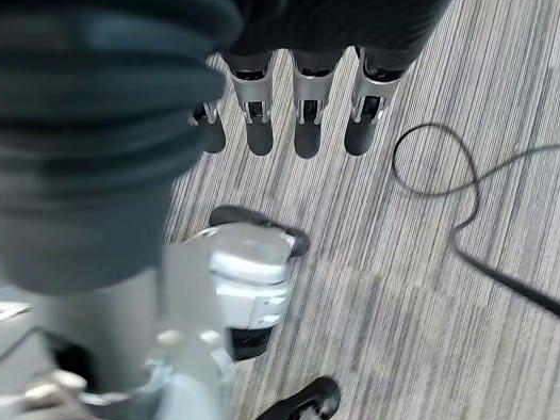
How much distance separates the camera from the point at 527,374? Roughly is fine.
56 centimeters or so.
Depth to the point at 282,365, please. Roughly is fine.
Estimated at 56 centimeters.
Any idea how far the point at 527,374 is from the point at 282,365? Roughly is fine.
About 42 centimeters apart.
